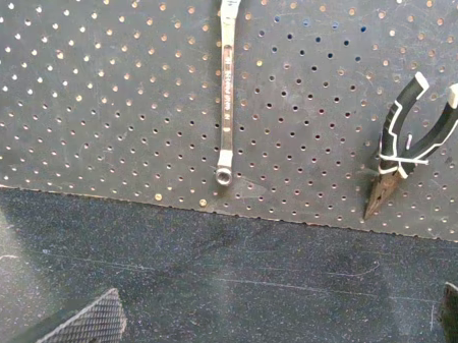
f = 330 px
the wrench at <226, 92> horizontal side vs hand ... Left.
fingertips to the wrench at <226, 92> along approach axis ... 24.2 cm.
